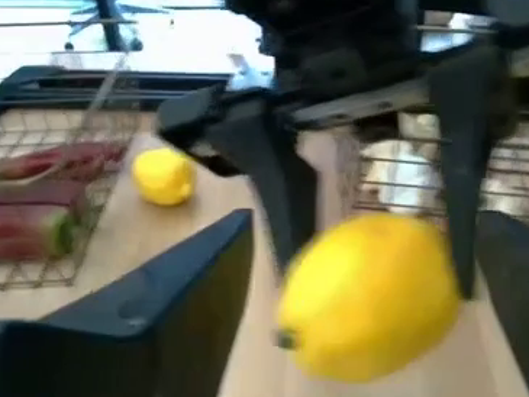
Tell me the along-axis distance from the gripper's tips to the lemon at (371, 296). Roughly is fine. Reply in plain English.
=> The axial distance from the jaws to the lemon at (371, 296) is 2 centimeters.
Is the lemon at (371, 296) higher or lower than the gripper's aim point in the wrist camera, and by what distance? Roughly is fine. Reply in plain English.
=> The up/down move of the end effector in its own frame that lines it up with the lemon at (371, 296) is 4 centimeters down.
